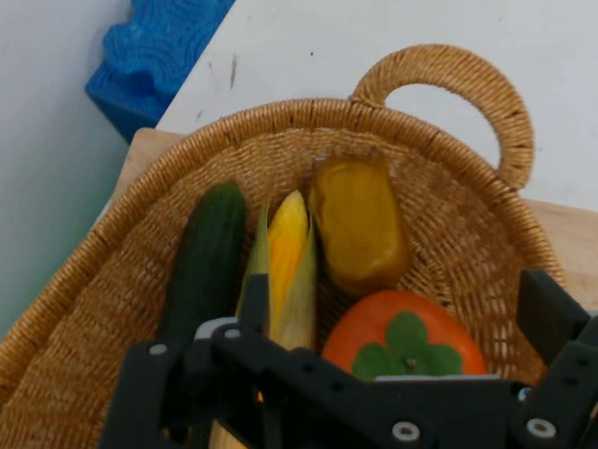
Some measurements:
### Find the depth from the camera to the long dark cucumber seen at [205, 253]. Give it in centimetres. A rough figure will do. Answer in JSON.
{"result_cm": 36}

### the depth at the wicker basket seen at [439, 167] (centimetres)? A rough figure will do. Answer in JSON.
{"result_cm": 36}

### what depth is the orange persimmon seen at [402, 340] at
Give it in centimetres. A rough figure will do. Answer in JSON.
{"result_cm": 30}

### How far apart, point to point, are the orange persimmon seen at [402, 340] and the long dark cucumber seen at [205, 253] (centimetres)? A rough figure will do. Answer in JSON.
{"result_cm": 13}

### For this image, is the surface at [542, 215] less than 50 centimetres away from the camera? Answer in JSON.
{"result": true}

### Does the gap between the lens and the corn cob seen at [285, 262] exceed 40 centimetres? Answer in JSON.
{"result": false}

